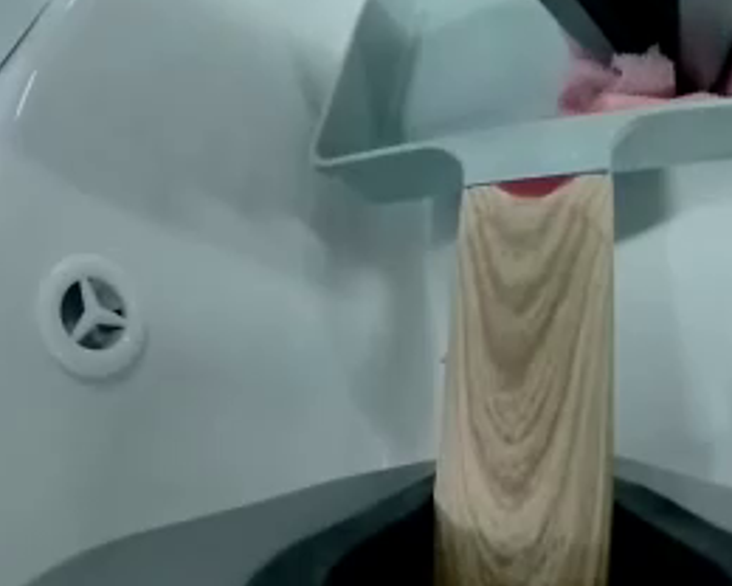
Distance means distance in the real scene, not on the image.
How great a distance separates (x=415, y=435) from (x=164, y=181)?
116 mm

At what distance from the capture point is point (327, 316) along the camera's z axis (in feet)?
0.52

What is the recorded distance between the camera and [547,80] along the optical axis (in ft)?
0.51

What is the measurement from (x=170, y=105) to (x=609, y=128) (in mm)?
135

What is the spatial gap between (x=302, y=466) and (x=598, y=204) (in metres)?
0.11

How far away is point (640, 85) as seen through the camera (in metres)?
0.10

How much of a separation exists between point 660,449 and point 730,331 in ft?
0.17

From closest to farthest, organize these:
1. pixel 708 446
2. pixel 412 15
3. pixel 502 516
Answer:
pixel 502 516, pixel 708 446, pixel 412 15

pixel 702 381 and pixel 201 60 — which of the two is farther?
pixel 201 60

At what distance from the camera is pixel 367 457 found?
0.476ft

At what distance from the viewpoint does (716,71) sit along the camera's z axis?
0.303 feet

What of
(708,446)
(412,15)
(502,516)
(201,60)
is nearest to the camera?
(502,516)

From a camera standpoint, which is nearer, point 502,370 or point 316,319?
point 502,370

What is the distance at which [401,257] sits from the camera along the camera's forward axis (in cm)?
18.5

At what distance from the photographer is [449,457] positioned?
0.08 meters

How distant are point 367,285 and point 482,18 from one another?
0.16m

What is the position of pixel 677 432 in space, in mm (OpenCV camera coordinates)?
(102, 52, 117)

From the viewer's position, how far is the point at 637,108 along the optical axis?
0.321ft

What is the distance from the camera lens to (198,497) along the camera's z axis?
4.05 inches

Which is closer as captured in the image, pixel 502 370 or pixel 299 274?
pixel 502 370

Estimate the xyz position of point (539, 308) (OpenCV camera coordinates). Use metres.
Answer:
(0.037, 0.004, 0.088)

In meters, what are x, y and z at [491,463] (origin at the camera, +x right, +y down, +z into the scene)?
(0.023, 0.034, 0.079)

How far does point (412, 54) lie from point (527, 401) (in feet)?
0.65
